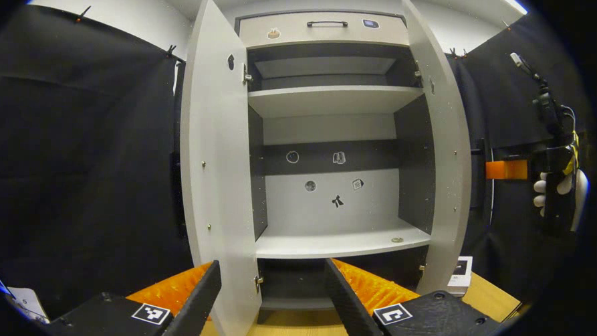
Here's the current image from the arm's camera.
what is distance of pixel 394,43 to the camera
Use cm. approximately 44.4 centimeters
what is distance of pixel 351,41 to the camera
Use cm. approximately 45.3 centimeters
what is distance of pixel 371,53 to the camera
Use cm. approximately 51.6 centimeters
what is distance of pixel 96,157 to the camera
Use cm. approximately 55.1 centimeters
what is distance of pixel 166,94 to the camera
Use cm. approximately 93.0 centimeters
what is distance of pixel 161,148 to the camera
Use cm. approximately 90.4 centimeters
